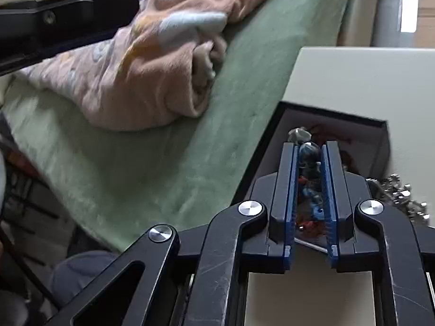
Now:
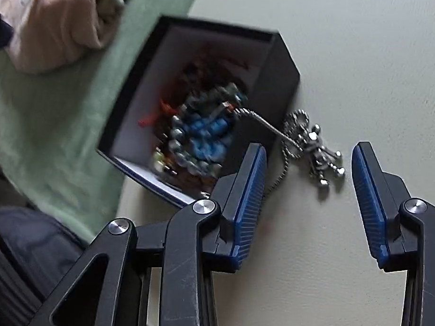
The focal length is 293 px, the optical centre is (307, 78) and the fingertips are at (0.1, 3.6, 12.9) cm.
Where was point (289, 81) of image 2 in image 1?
[386, 154]
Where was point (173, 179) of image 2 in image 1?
[301, 233]
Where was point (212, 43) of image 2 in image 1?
[323, 124]
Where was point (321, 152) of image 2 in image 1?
[412, 204]
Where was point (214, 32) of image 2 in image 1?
[326, 116]
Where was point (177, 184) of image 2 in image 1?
[303, 236]
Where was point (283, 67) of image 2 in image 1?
[386, 144]
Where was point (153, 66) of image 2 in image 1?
[271, 142]
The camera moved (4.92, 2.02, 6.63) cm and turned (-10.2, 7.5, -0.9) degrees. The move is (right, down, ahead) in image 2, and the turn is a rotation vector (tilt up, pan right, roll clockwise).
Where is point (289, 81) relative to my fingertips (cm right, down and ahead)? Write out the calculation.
Same point in image 1: (386, 154)
Lens distortion: too large to triangulate
Depth: about 20.0 cm
Right of the camera = (x - centre x) * depth / focal length = (289 - 307) * 20.0 / 293 = -1.2 cm
Down from the camera = (y - centre y) * depth / focal length = (81 - 78) * 20.0 / 293 = 0.2 cm
Offset = (right, down, depth) - fingertips = (-1.2, 0.2, 20.0) - (0.1, 3.6, 12.9) = (-1.3, -3.4, 7.1) cm
Between the fingers? no
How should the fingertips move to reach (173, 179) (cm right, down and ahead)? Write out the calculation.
Same point in image 1: (301, 233)
Lens distortion: too large to triangulate
Depth: about 17.6 cm
Right of the camera: about -9.1 cm
Down from the camera: about 6.9 cm
Offset = (right, down, depth) - fingertips = (-9.1, 6.9, 17.6) - (0.1, 3.6, 12.9) = (-9.2, 3.3, 4.7) cm
Between the fingers? no
